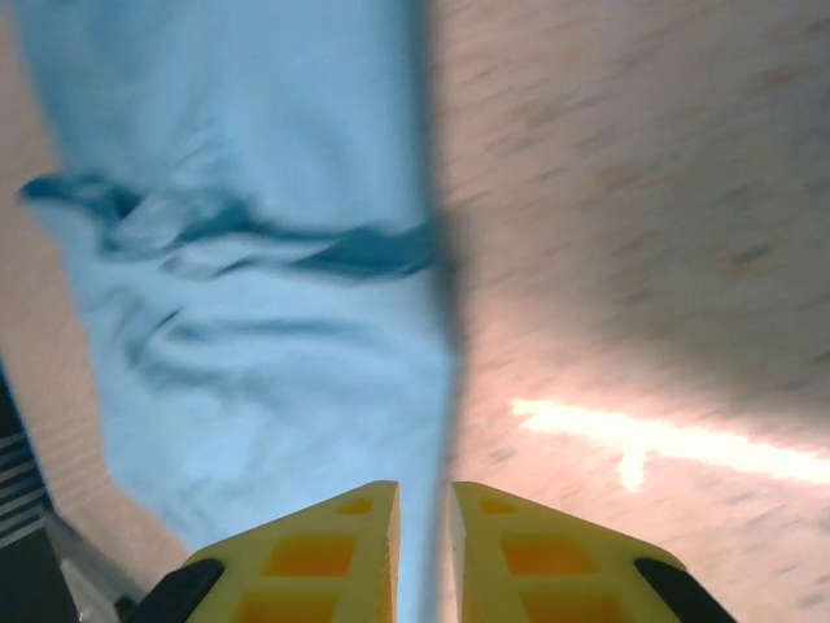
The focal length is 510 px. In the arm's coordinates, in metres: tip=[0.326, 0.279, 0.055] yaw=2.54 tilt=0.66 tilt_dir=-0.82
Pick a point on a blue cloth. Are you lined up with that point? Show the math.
Blue cloth: pixel (237, 201)
Going straight down, the gripper lands at: (534, 405)
Offset right in the picture ≈ -0.101 m
Offset up in the picture ≈ 0.047 m
Picture right, in the arm's axes = (cos(yaw), sin(yaw)) = (cos(2.54), sin(2.54)) = (-0.824, 0.566)
Picture up, in the arm's axes = (-sin(yaw), cos(yaw)) = (-0.566, -0.824)
Move = offset right · picture right + offset up · picture up = -0.101 · (-0.824, 0.566) + 0.047 · (-0.566, -0.824) = (0.057, -0.096) m
Target = tip + move = (0.326, 0.279) + (0.057, -0.096) = (0.383, 0.183) m
Distance to move = √(0.057² + (-0.096)²) = 0.112 m
Lined up (within 0.02 m)? 0.112 ≥ 0.02, so no
